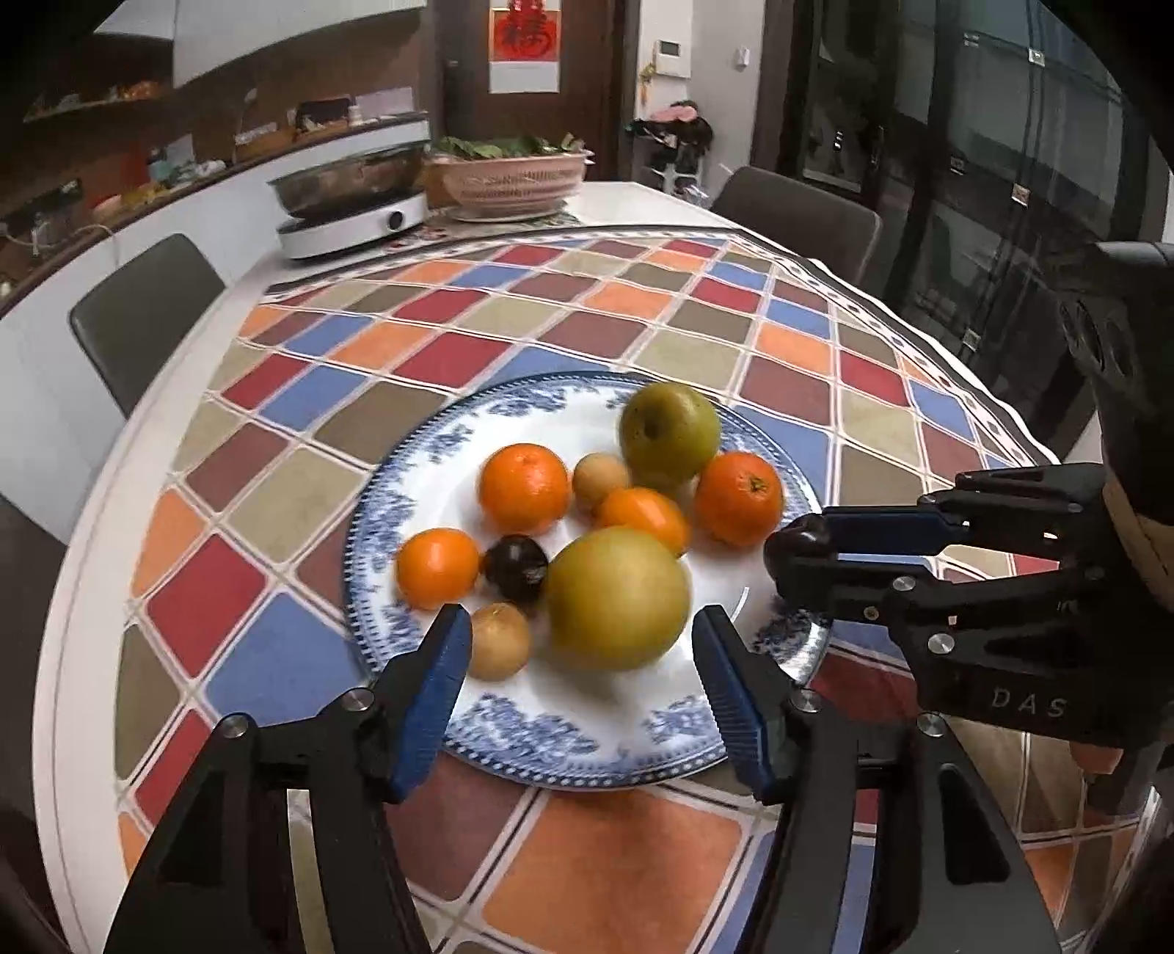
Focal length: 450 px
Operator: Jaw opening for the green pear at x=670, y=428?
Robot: 4.8cm
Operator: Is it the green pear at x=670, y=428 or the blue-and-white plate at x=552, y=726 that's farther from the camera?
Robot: the green pear
